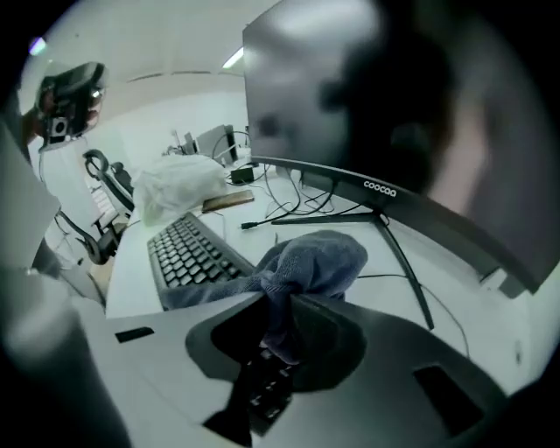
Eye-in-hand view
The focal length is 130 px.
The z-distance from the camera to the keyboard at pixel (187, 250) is 20 centimeters.
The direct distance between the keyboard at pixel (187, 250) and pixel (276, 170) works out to 39 centimeters.
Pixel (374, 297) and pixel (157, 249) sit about 39 centimeters from each other.
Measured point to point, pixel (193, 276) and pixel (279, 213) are 22 centimeters apart.
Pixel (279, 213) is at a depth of 31 centimeters.
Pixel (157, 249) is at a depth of 21 centimeters.
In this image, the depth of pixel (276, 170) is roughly 46 centimeters.
